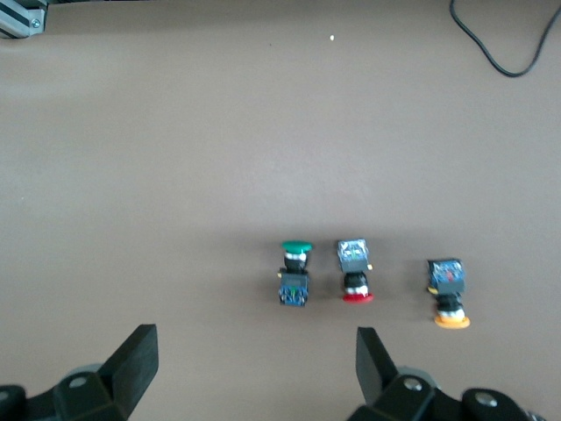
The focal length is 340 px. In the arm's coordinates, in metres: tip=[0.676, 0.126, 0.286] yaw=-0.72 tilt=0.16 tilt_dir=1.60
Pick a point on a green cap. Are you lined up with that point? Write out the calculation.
Green cap: at (294, 246)
Going straight down, the gripper lands at: (295, 260)
Offset right in the image ≈ 0.000 m
Offset up in the image ≈ 0.018 m
Image right, in the arm's axes = (cos(yaw), sin(yaw)) = (cos(-0.72), sin(-0.72)) = (0.752, -0.659)
Image up, in the arm's axes = (-sin(yaw), cos(yaw)) = (0.659, 0.752)
Move = offset right * image right + offset up * image up = 0.000 * (0.752, -0.659) + 0.018 * (0.659, 0.752) = (0.012, 0.014) m
Target = tip + move = (0.676, 0.126) + (0.012, 0.014) = (0.688, 0.140) m
Length of the move = sqrt(0.012^2 + 0.014^2) = 0.018 m
Lined up (within 0.02 m)? 0.018 < 0.02, so yes
